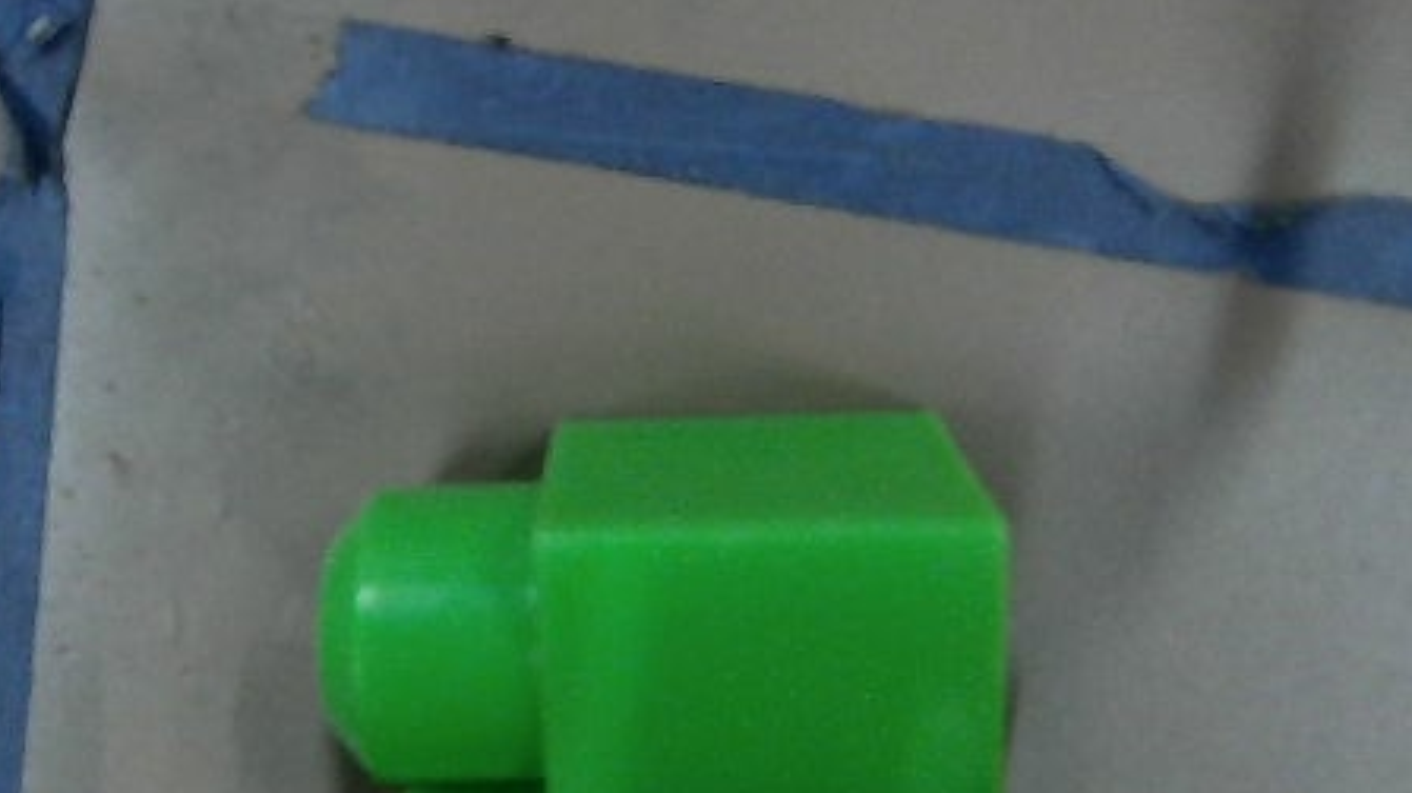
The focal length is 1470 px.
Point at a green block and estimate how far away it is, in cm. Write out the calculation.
Position in the image: (683, 677)
Edges: (361, 759), (999, 759)
Apparent span = 999 - 361 = 638 px
Real span ≈ 5.5 cm
Distance = focal length × real span / apparent span = 1470 × 5.5 / 638 = 12.7 cm
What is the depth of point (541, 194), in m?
0.143
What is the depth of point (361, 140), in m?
0.143
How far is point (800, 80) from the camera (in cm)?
13.9
